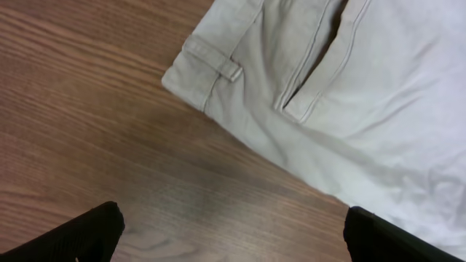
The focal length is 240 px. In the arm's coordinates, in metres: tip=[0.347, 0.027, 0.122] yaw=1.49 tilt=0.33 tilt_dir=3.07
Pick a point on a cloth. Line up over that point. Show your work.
Cloth: at (346, 110)
Where the gripper would land: (234, 149)
Error right in the image ≈ 0.104 m
Error up in the image ≈ 0.039 m
Image right, in the arm's axes = (cos(yaw), sin(yaw)) = (cos(1.49), sin(1.49)) = (0.081, 0.997)
Image up, in the arm's axes = (-sin(yaw), cos(yaw)) = (-0.997, 0.081)
Move = error right × image right + error up × image up = 0.104 × (0.081, 0.997) + 0.039 × (-0.997, 0.081) = (-0.030, 0.107) m
New position = tip + move = (0.347, 0.027) + (-0.030, 0.107) = (0.317, 0.134) m
Distance to move = √((-0.030)² + 0.107²) = 0.111 m
Lined up to begin with (within 0.02 m)? 0.111 ≥ 0.02, so no
